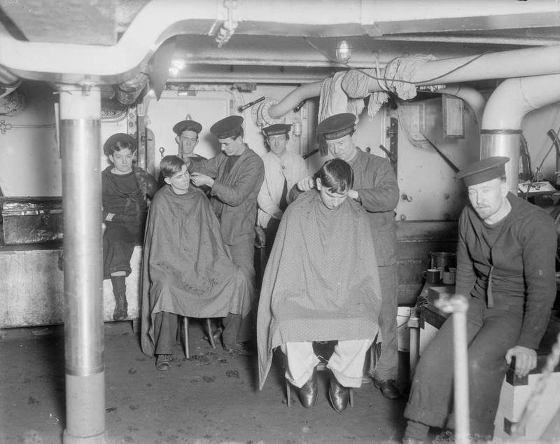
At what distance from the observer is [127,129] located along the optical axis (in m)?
5.83

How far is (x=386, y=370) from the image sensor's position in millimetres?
3859

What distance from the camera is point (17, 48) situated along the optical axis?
2.57 meters

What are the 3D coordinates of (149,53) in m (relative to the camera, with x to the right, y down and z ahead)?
(-0.56, -0.72, 2.64)

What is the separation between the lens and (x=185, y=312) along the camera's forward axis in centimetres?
432

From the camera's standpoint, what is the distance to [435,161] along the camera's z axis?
6.66 m

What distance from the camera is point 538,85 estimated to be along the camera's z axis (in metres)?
3.65

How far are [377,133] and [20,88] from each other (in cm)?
349

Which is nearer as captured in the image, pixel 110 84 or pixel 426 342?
pixel 110 84

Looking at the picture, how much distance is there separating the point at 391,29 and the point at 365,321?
1556mm

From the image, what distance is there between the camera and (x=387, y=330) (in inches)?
152

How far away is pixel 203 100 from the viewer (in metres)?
6.01

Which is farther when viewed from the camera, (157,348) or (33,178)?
(33,178)

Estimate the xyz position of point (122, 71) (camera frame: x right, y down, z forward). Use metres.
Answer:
(-0.67, -0.64, 2.63)

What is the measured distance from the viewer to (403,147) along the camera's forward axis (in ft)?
21.6

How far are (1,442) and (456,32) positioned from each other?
142 inches

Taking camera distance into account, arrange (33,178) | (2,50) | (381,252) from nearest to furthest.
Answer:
(2,50), (381,252), (33,178)

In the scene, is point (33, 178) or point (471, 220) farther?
point (33, 178)

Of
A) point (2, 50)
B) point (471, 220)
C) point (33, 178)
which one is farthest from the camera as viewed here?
point (33, 178)

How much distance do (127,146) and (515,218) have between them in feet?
10.4

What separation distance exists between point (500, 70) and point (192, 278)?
8.13 ft

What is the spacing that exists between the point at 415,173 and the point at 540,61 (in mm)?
3127

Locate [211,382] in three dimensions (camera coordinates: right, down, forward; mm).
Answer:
(-448, 1044, 4027)
